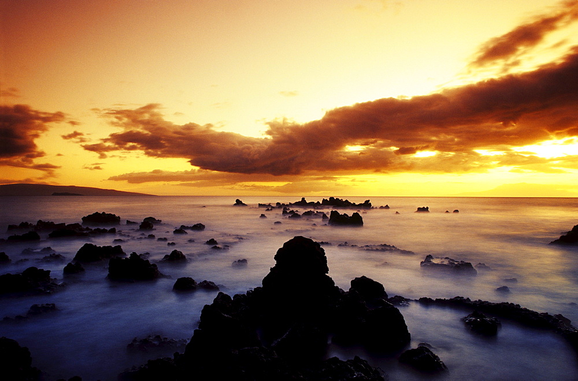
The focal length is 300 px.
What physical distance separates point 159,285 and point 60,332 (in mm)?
4572

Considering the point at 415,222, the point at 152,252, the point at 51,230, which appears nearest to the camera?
the point at 152,252

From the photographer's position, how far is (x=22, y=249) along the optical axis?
68.4 ft

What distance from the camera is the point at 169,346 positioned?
7.30 metres

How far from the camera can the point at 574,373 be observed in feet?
21.0

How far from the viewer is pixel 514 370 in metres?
6.55

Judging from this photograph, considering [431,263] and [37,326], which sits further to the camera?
[431,263]

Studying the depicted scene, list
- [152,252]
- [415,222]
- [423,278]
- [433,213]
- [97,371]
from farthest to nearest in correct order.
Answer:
[433,213], [415,222], [152,252], [423,278], [97,371]

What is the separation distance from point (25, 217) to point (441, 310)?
65.8 metres

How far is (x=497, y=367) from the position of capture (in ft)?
21.6

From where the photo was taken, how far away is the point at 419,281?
13.5 m

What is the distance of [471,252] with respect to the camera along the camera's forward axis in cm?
2212

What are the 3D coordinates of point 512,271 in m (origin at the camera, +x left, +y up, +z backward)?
(-12.23, -4.43, -16.36)

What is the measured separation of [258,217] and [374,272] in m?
40.9

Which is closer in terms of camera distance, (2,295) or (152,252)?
(2,295)

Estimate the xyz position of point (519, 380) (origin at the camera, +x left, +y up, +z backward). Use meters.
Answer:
(-4.82, -3.96, -6.24)

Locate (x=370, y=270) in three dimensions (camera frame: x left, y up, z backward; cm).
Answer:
(-432, -424, -1588)

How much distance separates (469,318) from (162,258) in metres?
16.2

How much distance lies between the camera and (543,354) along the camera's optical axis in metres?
7.19

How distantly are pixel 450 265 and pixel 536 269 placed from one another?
18.5 feet

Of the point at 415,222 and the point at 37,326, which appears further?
the point at 415,222

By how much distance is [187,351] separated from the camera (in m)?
5.71

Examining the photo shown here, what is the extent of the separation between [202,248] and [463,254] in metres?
19.2
